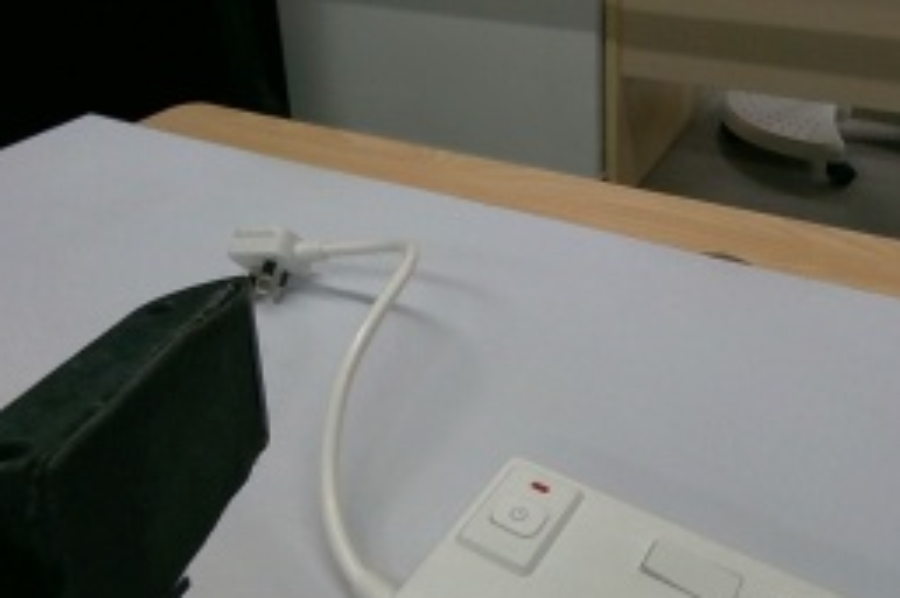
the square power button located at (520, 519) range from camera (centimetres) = 25.3
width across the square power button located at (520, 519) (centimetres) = 2.5
